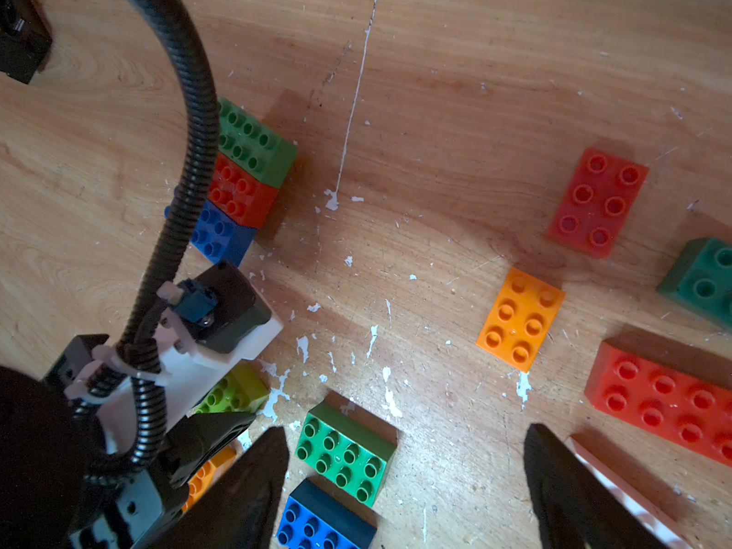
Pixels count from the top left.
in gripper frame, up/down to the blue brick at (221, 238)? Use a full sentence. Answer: The up/down move of the end effector in its own frame that lines it up with the blue brick at (221, 238) is 0.8 centimetres up.
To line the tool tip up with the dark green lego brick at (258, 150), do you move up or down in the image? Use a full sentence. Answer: Pointing the TCP at the dark green lego brick at (258, 150) means moving it in the image up.
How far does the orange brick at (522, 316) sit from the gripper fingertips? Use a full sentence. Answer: Measured from the fingertips, the orange brick at (522, 316) is 10.5 centimetres away.
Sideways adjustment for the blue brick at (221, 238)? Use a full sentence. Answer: The left/right displacement of the blue brick at (221, 238) relative to the tool tip is 13.2 centimetres left.
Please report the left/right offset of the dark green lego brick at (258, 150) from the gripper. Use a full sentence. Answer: The horizontal offset in the image from the tool tip to the dark green lego brick at (258, 150) is 10.4 centimetres left.
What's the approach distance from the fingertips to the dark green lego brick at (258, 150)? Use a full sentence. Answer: The forward distance from the fingertips along the tool axis to the dark green lego brick at (258, 150) is 15.9 centimetres.
